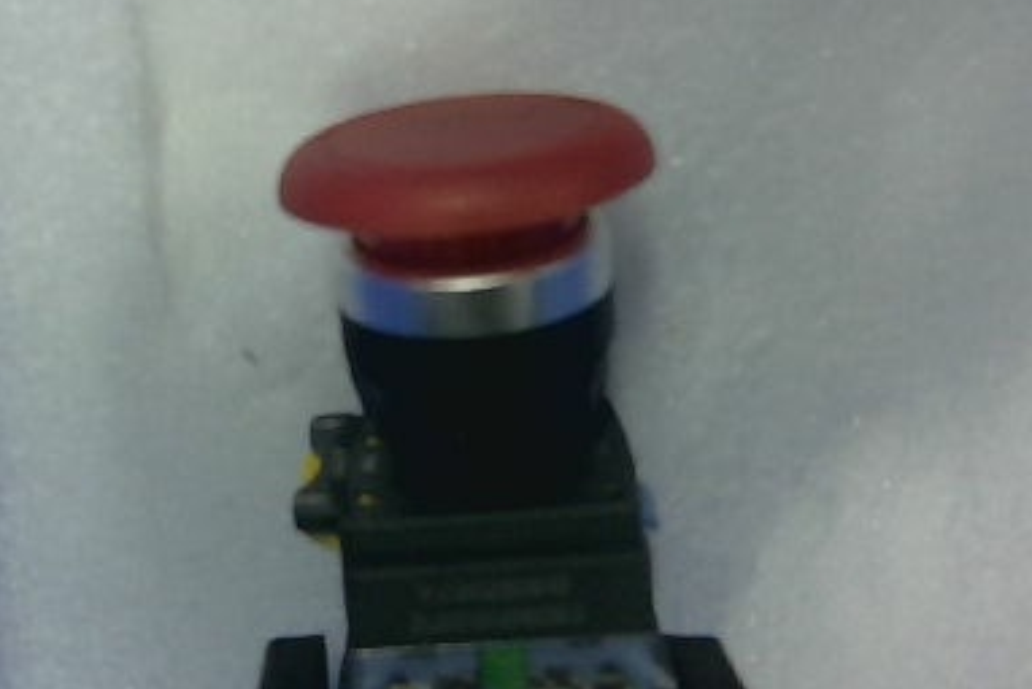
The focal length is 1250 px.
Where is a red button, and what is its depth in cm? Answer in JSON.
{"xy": [457, 171], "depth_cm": 11.6}
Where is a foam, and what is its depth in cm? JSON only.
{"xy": [927, 49], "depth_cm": 14.6}
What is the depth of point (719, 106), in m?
0.15
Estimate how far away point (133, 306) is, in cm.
15.4
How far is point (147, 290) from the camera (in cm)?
15.3
